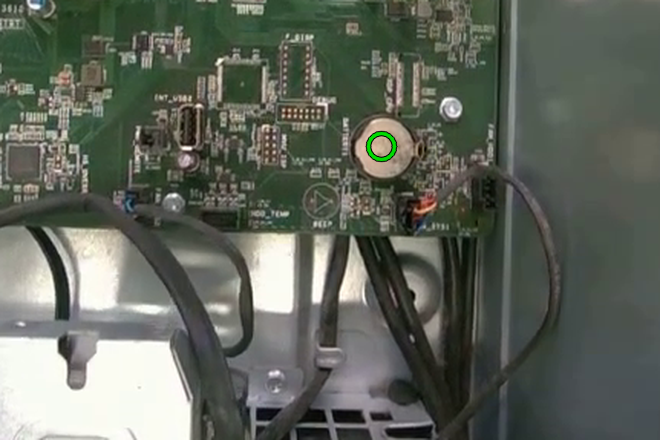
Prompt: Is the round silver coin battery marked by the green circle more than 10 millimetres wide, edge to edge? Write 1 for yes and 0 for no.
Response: 1

